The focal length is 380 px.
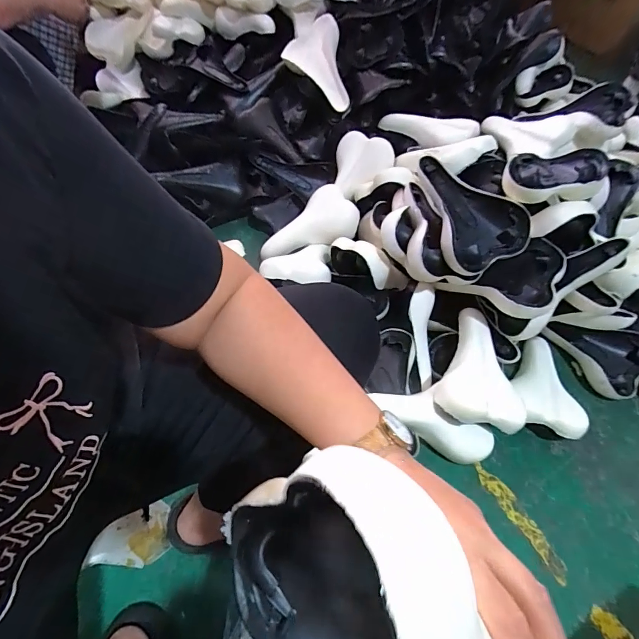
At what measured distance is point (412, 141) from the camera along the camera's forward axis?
3.319 feet

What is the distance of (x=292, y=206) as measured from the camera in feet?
3.28

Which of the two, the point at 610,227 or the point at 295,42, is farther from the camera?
the point at 295,42

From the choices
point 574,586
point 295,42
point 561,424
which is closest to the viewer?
point 574,586

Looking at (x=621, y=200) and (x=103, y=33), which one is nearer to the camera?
(x=621, y=200)

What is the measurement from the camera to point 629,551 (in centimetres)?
65.4

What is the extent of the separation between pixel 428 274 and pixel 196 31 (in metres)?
1.07

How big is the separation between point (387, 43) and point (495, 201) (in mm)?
528

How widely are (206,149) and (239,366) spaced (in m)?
0.91

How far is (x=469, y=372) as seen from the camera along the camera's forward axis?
704 millimetres

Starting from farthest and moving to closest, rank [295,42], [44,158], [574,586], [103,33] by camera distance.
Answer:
1. [103,33]
2. [295,42]
3. [574,586]
4. [44,158]

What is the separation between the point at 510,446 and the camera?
0.75 meters

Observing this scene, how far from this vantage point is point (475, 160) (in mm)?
832

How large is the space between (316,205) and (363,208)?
0.13 meters

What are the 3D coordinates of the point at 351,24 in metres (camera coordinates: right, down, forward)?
(0.093, -0.852, 1.101)

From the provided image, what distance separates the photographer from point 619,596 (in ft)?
2.02

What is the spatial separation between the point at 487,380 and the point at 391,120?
2.359 ft

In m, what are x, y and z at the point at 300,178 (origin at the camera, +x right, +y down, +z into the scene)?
(-0.050, -0.377, 1.018)

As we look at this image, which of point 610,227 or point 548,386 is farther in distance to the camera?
point 610,227

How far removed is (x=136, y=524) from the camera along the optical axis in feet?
1.66

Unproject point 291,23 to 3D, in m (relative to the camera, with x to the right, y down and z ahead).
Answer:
(-0.077, -0.821, 1.055)

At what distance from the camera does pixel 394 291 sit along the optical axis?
85.3cm

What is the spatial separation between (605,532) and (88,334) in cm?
85.7
